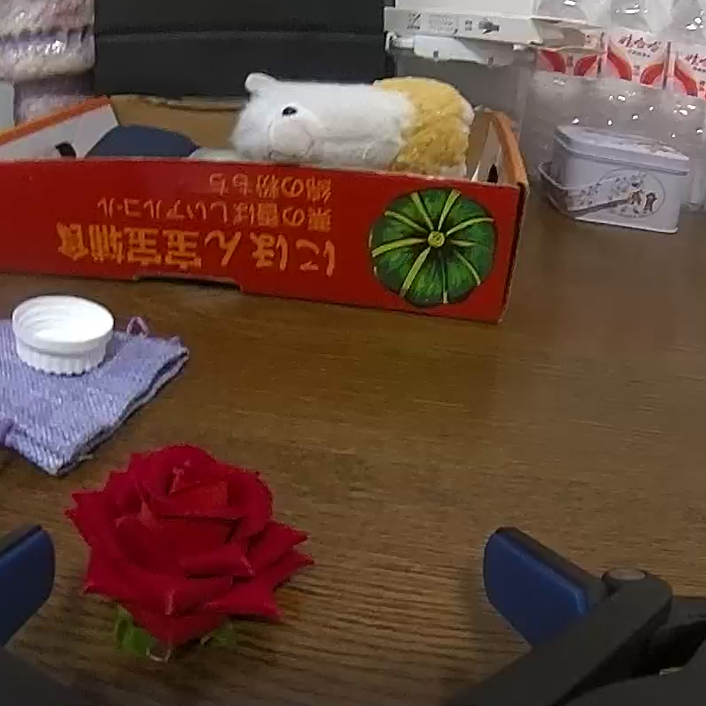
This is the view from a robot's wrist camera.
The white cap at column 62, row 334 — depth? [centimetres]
Looks like 24.7 cm.
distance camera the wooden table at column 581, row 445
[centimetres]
I'd say 22.8 cm.
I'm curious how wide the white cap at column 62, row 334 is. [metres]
Around 0.040 m across.
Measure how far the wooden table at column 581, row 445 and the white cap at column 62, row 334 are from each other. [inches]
Estimated: 8.0 in.
